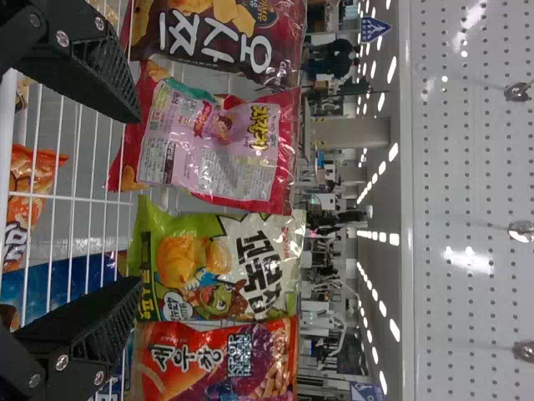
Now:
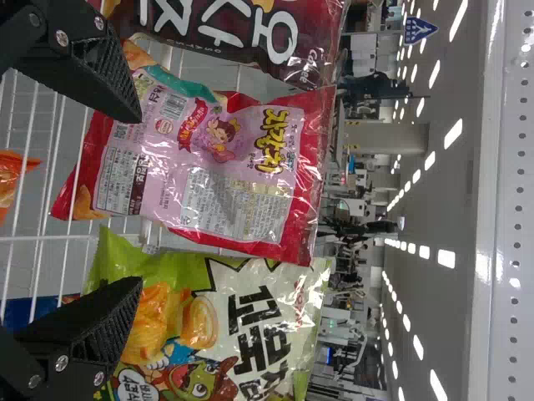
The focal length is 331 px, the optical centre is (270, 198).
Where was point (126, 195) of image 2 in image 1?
[161, 170]
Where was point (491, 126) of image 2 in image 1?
[406, 110]
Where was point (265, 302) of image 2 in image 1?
[262, 241]
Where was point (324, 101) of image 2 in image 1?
[294, 98]
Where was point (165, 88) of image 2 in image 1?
[180, 93]
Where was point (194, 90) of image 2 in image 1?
[199, 94]
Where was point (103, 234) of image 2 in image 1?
[142, 201]
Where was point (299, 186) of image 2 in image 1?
[280, 158]
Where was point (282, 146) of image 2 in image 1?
[266, 131]
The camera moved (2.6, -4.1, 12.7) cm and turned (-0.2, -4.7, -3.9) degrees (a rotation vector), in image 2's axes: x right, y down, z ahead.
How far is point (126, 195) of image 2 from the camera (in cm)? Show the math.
Same point in image 1: (161, 170)
Lens distortion: small
With the camera's turn undone = (161, 170) rotated by (0.2, 4.7, 3.9) degrees = (192, 163)
Parallax in x = 192 - 126 = 66 px
Pixels from centre = 192 - 270 = -78 px
Depth = (focal length × move right - pixels from centre × move ahead) / parallax = (331 × 2.6 - (-78) × 12.7) / 66 = (860.6 - (-990.6)) / 66 = 1851.2 / 66 = 28.0 cm
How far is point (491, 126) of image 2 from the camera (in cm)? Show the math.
Same point in image 1: (406, 110)
Lens distortion: small
With the camera's turn undone = (406, 110) rotated by (0.2, 4.7, 3.9) degrees = (445, 116)
Parallax in x = 445 - 491 = -46 px
Pixels from centre = 445 - 270 = 175 px
Depth = (focal length × move right - pixels from centre × move ahead) / parallax = (331 × 2.6 - 175 × 12.7) / (-46) = (860.6 - 2222.5) / (-46) = -1361.9 / (-46) = 29.6 cm
